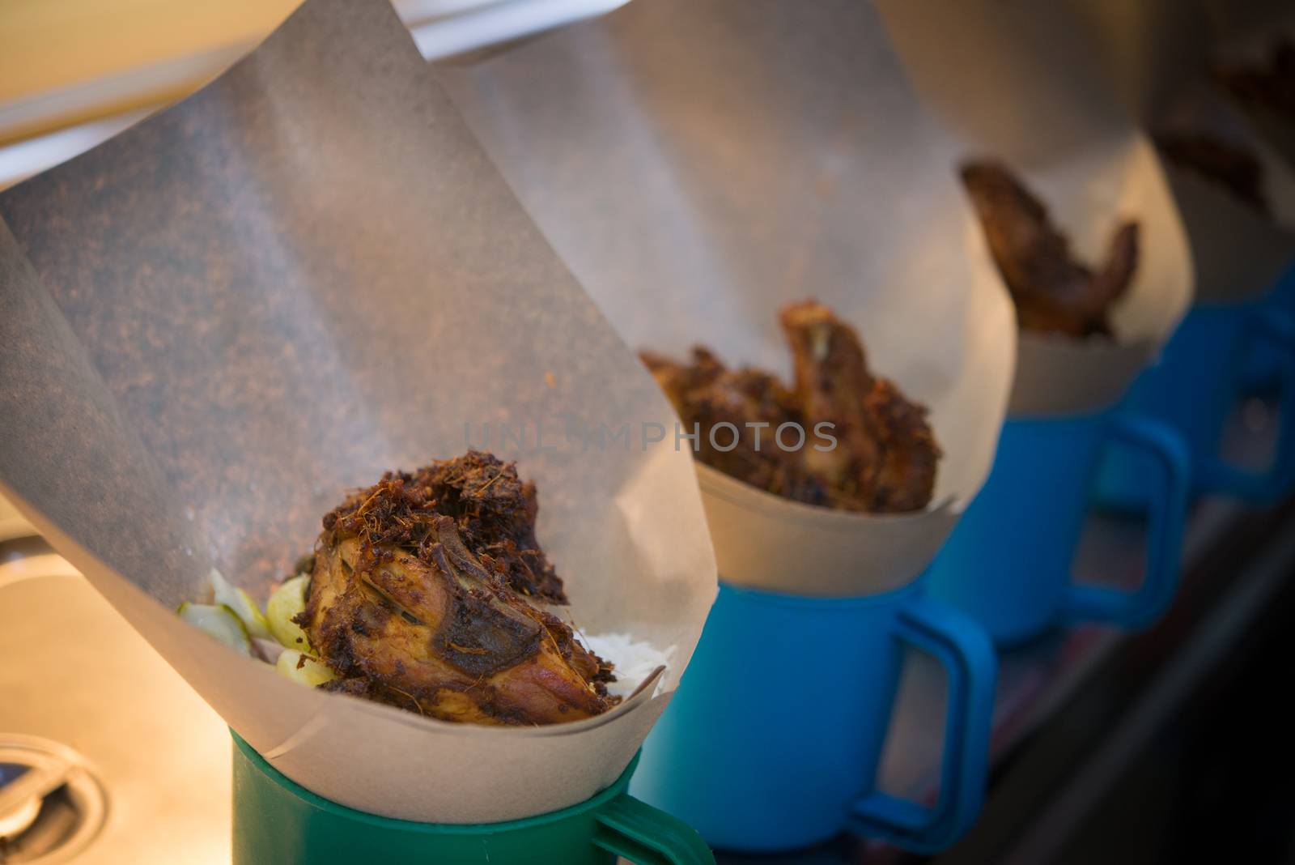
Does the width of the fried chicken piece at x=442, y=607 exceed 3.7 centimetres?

Yes

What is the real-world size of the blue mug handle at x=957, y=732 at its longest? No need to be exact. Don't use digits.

Seven centimetres

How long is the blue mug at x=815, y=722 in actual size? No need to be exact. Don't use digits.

Eleven centimetres

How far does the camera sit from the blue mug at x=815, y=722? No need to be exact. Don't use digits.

Fifty-two centimetres

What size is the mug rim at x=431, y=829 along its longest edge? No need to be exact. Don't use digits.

Eight centimetres

